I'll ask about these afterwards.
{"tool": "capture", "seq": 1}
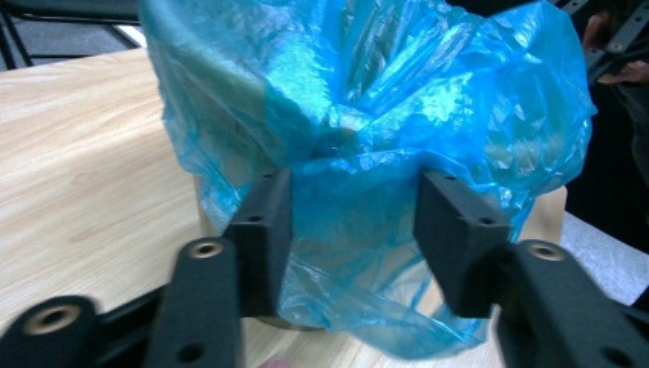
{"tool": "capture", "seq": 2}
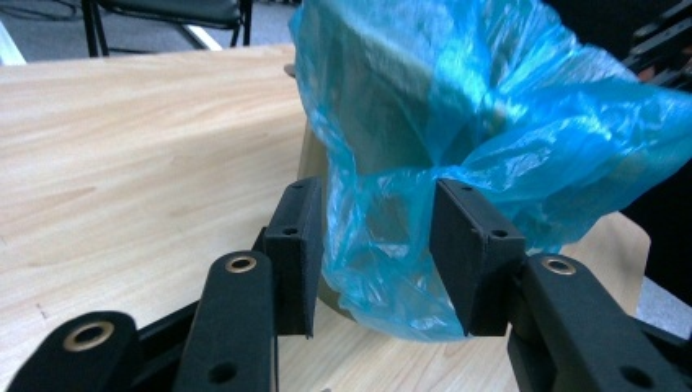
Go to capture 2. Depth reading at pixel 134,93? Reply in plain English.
Depth: 38.0 centimetres.
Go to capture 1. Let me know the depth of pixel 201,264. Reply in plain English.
About 6.4 centimetres.
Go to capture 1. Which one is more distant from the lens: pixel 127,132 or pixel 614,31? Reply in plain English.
Pixel 127,132 is more distant.
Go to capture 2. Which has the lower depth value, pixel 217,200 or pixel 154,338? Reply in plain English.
It looks like pixel 154,338 is nearer.
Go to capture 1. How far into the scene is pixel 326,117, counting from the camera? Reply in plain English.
Estimated at 10.0 centimetres.
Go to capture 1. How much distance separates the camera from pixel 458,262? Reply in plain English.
Roughly 7.7 centimetres.
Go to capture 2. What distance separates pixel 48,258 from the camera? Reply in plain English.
Somewhere near 23.5 centimetres.
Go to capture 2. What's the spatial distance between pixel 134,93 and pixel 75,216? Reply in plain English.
Around 17.5 centimetres, point to point.
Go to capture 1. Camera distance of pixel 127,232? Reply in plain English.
It's 27.0 centimetres away.
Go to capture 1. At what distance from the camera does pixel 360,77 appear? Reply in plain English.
Approximately 12.7 centimetres.
